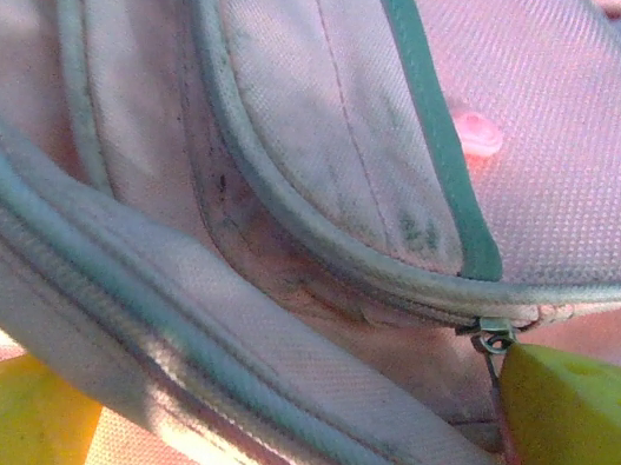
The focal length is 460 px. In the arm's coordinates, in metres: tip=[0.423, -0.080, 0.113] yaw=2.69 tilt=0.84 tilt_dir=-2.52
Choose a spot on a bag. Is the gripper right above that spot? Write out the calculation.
Bag: at (283, 233)
Going straight down, the gripper lands at: (300, 369)
Error right in the image: about -0.003 m
Error up in the image: about 0.027 m
Image right, in the arm's axes = (cos(yaw), sin(yaw)) = (cos(2.69), sin(2.69)) = (-0.900, 0.436)
Image up, in the arm's axes = (-sin(yaw), cos(yaw)) = (-0.436, -0.900)
Move = error right * image right + error up * image up = -0.003 * (-0.900, 0.436) + 0.027 * (-0.436, -0.900) = (-0.009, -0.026) m
New position = tip + move = (0.423, -0.080) + (-0.009, -0.026) = (0.414, -0.106) m
Length of the move = sqrt((-0.009)^2 + (-0.026)^2) = 0.028 m
Lined up (within 0.02 m)? 0.028 >= 0.02, so no
